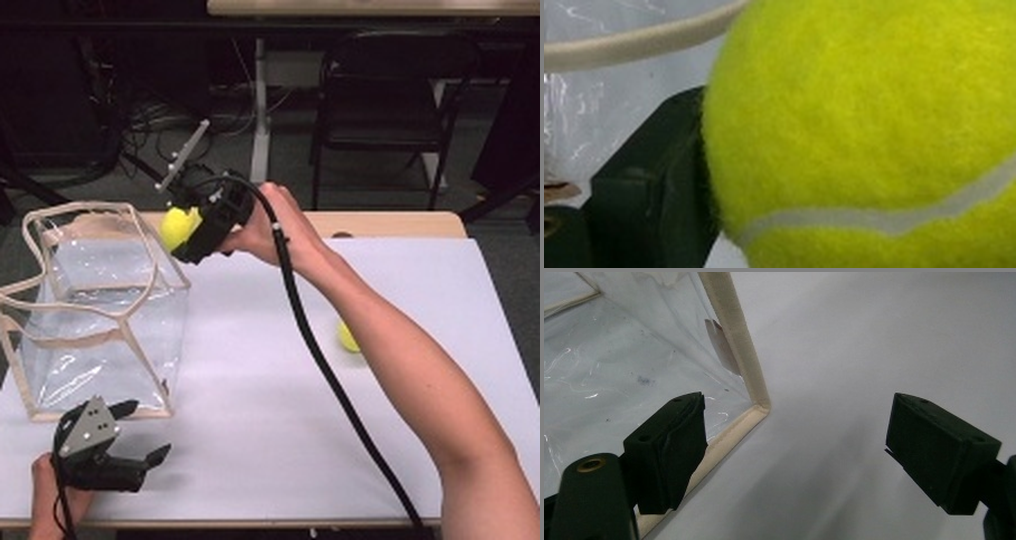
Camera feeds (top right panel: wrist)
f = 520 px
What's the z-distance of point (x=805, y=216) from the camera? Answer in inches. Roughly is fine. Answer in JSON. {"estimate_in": 3}
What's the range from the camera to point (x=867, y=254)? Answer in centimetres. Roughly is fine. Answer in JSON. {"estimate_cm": 7}
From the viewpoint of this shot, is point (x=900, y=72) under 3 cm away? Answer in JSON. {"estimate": false}
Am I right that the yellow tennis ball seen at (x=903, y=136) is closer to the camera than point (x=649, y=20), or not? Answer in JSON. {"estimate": true}
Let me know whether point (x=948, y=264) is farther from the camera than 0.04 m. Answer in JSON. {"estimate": true}
